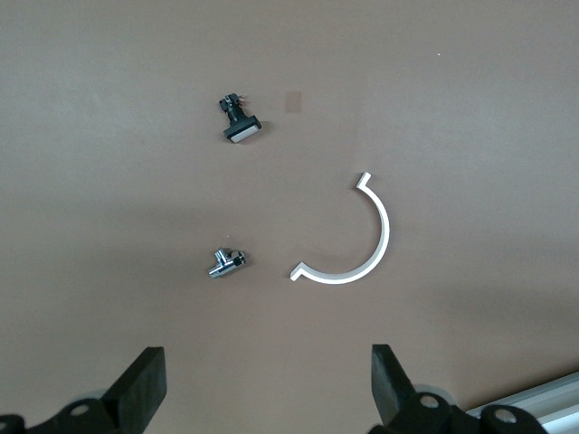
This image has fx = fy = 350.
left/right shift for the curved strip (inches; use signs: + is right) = +1.1
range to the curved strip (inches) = 20.8
